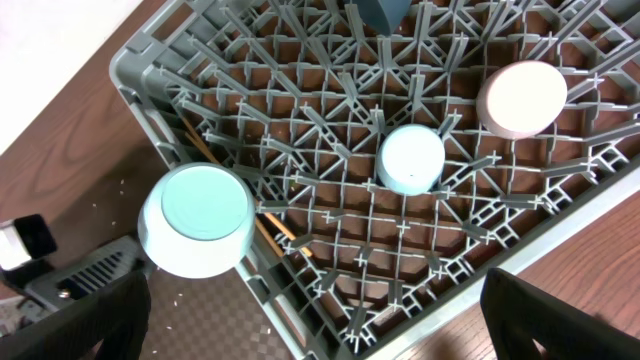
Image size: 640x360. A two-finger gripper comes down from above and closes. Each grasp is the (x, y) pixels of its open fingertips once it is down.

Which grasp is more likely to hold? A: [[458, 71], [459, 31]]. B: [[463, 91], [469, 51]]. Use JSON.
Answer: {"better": "A", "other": "slips"}

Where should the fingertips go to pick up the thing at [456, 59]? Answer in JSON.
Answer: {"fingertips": [[440, 51], [471, 53]]}

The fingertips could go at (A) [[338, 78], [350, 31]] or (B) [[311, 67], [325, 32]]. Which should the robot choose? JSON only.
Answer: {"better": "B", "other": "misses"}

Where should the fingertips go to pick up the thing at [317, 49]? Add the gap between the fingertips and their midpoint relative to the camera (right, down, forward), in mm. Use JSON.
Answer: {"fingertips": [[306, 57], [331, 41]], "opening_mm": 37, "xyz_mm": [3, -163, 410]}

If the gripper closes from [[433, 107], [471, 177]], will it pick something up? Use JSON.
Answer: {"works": false, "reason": "slips"}

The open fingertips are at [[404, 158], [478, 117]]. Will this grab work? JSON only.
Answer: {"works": false, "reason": "finger_hits_object"}

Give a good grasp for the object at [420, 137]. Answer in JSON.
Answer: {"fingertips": [[371, 154], [452, 168]]}

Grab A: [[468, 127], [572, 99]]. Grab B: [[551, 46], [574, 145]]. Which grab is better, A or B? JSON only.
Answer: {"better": "A", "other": "slips"}

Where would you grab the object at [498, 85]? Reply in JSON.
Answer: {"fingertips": [[480, 71], [551, 138]]}

